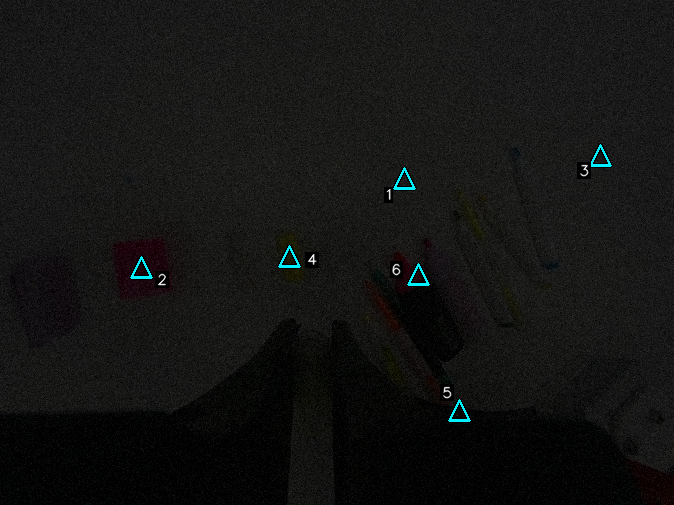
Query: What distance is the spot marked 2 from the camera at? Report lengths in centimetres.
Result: 22.0 cm
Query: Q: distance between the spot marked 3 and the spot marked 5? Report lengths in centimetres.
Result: 27.0 cm
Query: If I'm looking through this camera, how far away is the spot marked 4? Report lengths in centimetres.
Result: 26.2 cm
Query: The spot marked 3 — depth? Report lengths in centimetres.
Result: 38.1 cm
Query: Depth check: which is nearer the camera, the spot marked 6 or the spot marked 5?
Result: the spot marked 6
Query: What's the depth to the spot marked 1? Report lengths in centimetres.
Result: 29.6 cm
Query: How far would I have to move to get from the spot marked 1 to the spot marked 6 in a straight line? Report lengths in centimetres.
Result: 6.9 cm
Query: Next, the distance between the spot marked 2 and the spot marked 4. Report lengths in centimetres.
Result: 8.5 cm
